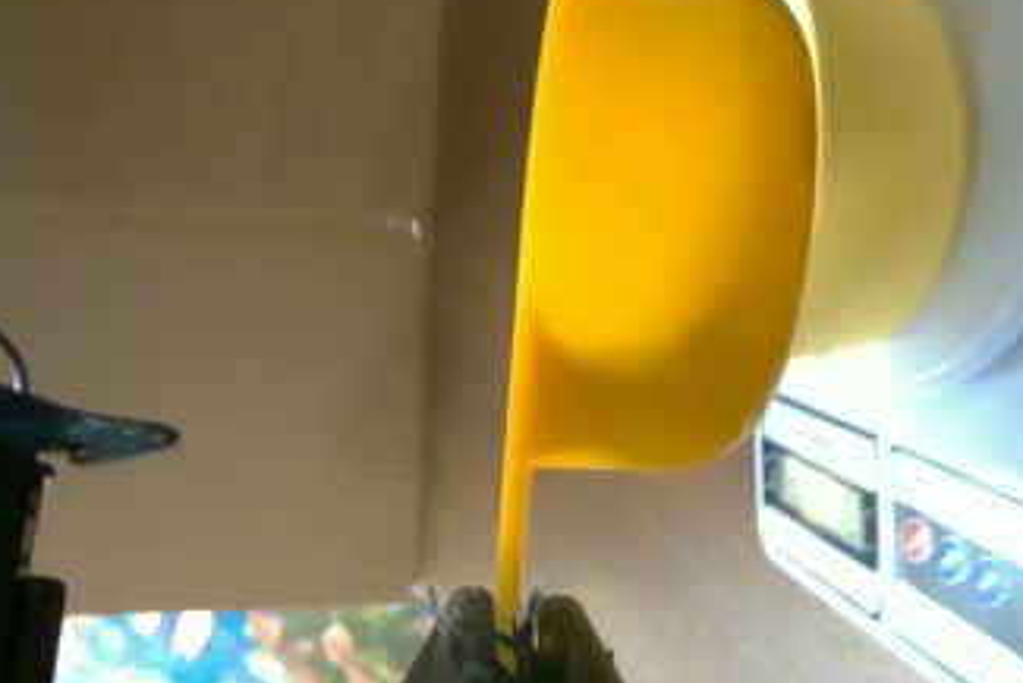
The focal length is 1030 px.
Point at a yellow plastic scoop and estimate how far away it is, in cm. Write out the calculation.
Pixel: (675, 108)
Opposite edges: (520, 273), (796, 298)
Span in pixels = sqrt((796 - 520)^2 + (298 - 273)^2) = 277 px
Real span: about 3.0 cm
Depth = focal length * real span / span in pixels = 1030 * 3.0 / 277 = 11.2 cm
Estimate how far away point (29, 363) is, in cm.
98.8
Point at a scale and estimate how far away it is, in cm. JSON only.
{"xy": [961, 442], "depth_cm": 25.1}
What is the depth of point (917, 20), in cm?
22.8
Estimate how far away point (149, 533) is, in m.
1.027
